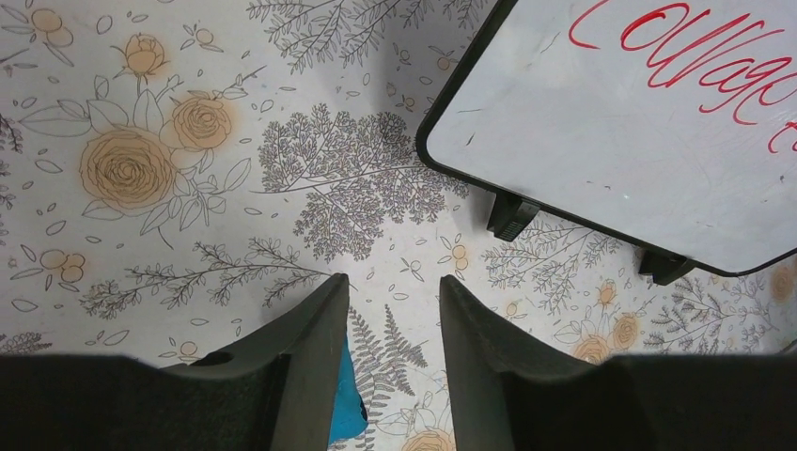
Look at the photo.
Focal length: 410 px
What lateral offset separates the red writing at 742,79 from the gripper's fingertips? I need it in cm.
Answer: I need to move sideways to line up with the red writing at 742,79, and the move is 15.9 cm to the right.
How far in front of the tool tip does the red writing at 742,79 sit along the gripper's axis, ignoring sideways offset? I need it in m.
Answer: The fingertips would draw even with the red writing at 742,79 after a forward move of 0.089 m.
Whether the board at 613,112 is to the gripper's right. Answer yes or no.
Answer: Yes.
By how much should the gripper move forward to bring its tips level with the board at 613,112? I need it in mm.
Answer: Projected onto the approach axis, the distance from the fingertips to the board at 613,112 comes to 88 mm.
